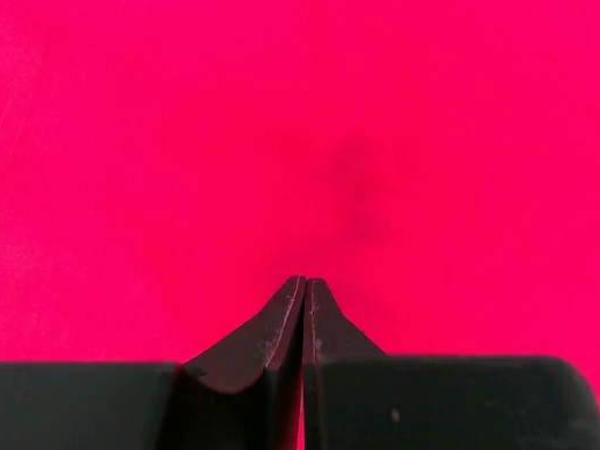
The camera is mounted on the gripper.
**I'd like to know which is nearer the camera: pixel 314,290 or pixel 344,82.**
pixel 314,290

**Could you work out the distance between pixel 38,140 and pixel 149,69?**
0.053 m

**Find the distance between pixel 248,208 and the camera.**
0.196 m

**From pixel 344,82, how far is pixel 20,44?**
0.129 m

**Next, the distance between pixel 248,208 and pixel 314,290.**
0.077 m

